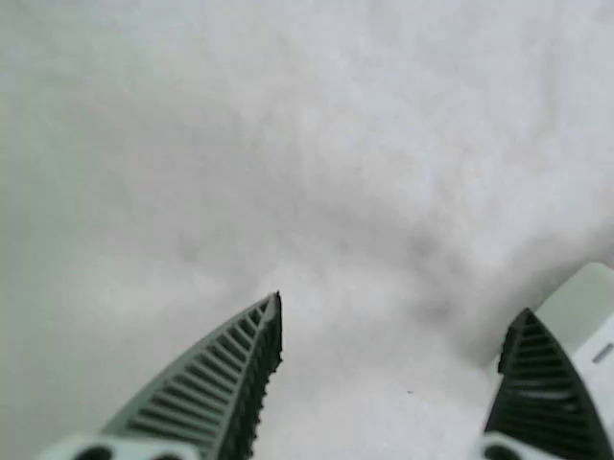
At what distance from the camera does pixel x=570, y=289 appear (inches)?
approx. 5.0 inches
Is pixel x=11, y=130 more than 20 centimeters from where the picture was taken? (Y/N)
N
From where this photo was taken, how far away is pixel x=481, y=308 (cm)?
approx. 13.4 centimeters
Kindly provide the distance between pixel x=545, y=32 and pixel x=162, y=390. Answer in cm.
approx. 12.1 centimeters
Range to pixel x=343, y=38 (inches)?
approx. 4.3 inches
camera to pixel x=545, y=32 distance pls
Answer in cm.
approx. 10.8 centimeters
